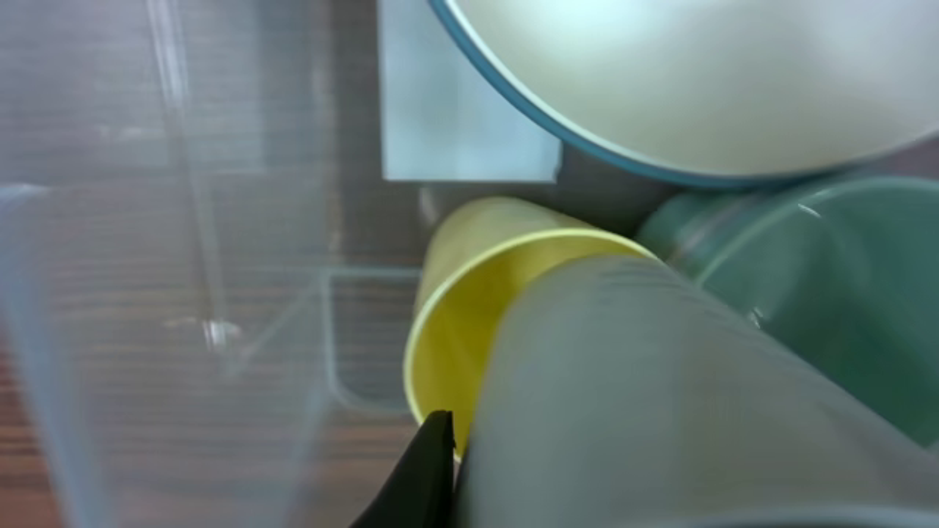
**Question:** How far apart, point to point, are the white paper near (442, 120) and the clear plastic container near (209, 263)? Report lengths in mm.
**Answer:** 118 mm.

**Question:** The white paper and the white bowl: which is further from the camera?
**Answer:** The white paper.

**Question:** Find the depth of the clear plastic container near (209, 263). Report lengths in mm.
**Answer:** 206 mm.

